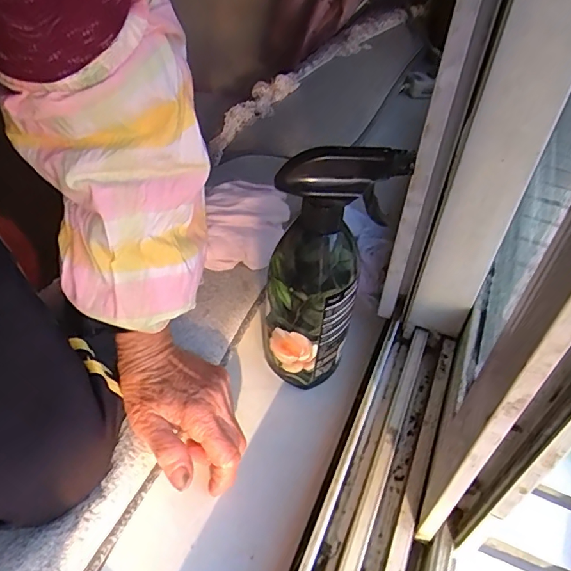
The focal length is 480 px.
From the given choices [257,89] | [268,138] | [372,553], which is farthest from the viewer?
[257,89]

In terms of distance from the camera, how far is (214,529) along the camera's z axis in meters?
0.35

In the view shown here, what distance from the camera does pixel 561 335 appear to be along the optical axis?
0.563 feet

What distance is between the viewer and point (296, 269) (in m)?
0.35

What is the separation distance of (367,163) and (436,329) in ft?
0.64

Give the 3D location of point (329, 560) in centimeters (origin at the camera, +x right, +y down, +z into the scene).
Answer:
(3.0, 18.4, 32.0)

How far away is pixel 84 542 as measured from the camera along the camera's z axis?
11.95 inches

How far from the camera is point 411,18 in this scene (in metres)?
1.08

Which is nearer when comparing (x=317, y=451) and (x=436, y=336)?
(x=317, y=451)

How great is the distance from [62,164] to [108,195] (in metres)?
0.04

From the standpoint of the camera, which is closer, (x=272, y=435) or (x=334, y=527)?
(x=334, y=527)

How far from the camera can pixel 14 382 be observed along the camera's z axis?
299 mm

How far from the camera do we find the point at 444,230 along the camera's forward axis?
15.91 inches

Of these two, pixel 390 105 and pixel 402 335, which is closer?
pixel 402 335

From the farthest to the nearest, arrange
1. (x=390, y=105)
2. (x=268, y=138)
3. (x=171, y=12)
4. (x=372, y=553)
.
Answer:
(x=390, y=105)
(x=268, y=138)
(x=372, y=553)
(x=171, y=12)

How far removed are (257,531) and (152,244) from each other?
0.727ft

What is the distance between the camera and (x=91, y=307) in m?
0.34

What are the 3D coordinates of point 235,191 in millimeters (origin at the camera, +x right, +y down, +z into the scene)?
(-53, -98, 500)

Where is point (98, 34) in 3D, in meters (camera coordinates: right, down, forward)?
(-0.088, -0.119, 0.226)

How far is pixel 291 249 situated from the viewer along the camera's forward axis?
347 millimetres

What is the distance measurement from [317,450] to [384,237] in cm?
24.3

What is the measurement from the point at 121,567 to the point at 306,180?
0.956 feet

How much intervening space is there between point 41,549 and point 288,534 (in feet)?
0.54
